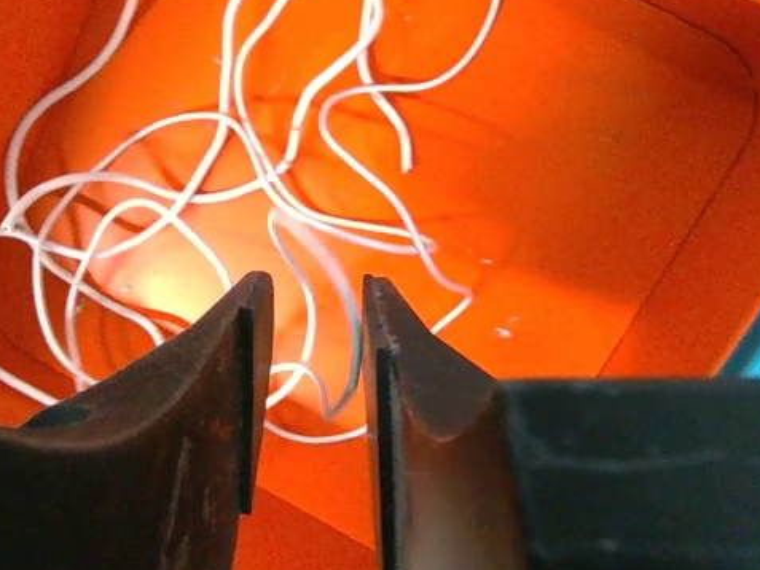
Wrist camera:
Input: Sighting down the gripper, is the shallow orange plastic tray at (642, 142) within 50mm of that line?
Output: Nope.
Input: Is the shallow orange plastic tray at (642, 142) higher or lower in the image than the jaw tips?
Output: Higher.
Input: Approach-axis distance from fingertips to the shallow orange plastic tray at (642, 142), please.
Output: Approx. 5.4cm.
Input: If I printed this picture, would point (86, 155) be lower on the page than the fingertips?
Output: Nope.
